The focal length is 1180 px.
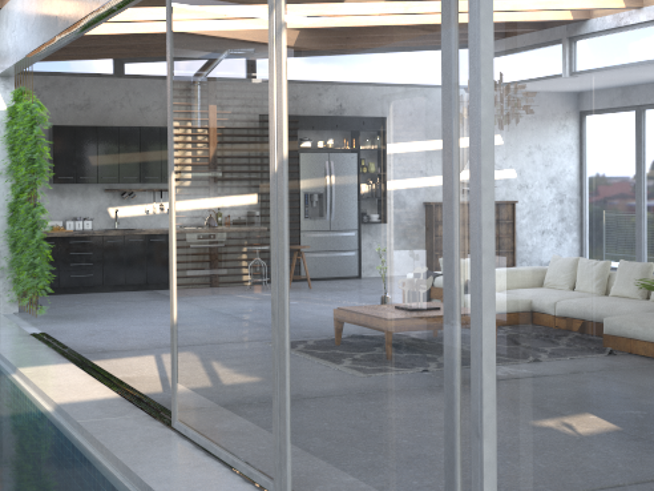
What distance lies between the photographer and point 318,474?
5.02 metres

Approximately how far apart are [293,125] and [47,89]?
39.6 feet

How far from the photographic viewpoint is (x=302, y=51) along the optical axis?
5.04 meters

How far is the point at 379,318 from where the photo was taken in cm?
441

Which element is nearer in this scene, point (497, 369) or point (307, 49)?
point (497, 369)

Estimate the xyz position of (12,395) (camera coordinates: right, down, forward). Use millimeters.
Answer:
(-2269, 1084, 8699)

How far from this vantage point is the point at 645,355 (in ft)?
10.1

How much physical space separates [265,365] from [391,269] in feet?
4.83

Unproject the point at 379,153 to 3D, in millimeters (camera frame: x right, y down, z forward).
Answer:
(196, -341, 4369)

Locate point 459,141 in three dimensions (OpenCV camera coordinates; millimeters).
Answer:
(430, -337, 3809)

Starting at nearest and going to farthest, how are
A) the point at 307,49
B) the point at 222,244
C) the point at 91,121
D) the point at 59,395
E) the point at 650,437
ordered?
the point at 650,437 < the point at 307,49 < the point at 222,244 < the point at 59,395 < the point at 91,121

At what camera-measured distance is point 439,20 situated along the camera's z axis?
3907mm

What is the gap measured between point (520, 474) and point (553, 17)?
55.6 inches

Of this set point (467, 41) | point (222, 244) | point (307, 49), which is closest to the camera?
point (467, 41)

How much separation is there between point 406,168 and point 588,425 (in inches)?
48.5

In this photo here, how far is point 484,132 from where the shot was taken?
12.0ft

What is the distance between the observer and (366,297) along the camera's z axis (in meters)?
4.52

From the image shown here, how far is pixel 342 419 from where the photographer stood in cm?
476

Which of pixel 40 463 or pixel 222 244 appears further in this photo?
pixel 40 463

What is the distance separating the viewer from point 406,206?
418 centimetres

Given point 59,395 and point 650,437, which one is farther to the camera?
point 59,395

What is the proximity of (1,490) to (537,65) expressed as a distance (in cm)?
377

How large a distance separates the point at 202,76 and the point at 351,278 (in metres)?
2.17
